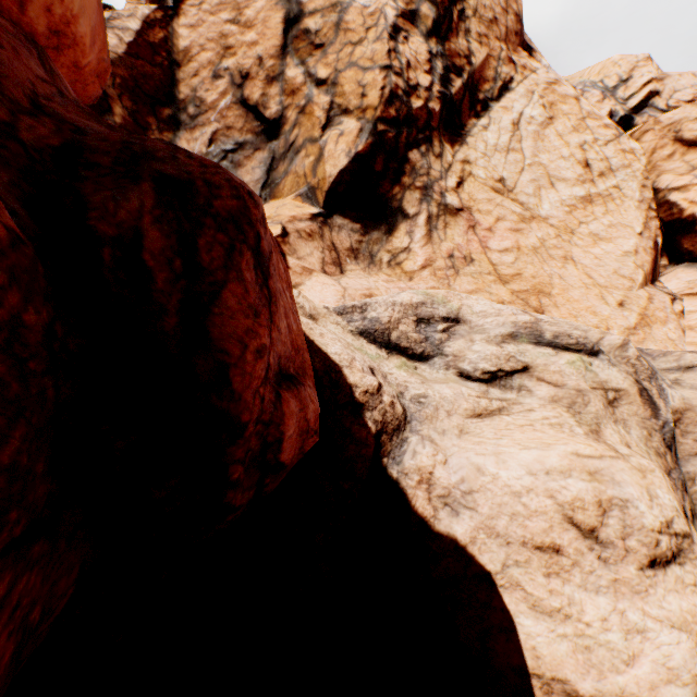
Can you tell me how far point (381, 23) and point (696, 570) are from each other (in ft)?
58.3

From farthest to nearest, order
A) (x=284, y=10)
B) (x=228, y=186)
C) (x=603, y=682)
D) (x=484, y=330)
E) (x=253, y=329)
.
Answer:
(x=284, y=10)
(x=484, y=330)
(x=603, y=682)
(x=228, y=186)
(x=253, y=329)

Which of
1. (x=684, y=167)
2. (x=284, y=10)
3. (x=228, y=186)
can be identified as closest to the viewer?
(x=228, y=186)

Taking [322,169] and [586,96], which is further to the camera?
[586,96]

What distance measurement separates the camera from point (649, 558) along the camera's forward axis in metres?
3.91

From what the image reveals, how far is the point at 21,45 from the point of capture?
8.64 ft

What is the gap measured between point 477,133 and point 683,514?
53.3ft

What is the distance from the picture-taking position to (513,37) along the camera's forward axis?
17.4 meters

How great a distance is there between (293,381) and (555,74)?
24843mm

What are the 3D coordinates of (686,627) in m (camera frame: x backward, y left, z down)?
(-3.61, -3.50, 2.89)

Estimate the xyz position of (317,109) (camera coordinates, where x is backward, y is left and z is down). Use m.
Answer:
(-13.41, 1.19, -9.20)

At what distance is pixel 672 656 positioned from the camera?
11.7 feet

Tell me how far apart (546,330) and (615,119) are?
70.8 feet

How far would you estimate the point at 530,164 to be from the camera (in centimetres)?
1550

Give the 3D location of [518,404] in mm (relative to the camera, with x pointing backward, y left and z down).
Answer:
(-5809, -2841, 935)

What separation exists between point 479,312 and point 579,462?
3.44 m

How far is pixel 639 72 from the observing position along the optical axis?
20.1 m

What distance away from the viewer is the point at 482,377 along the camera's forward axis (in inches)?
242

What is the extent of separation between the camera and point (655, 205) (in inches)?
662

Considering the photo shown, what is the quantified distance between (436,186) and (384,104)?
3.47 metres

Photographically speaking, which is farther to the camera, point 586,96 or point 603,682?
point 586,96

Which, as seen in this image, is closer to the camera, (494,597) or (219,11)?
(494,597)

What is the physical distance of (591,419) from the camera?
5.15 metres
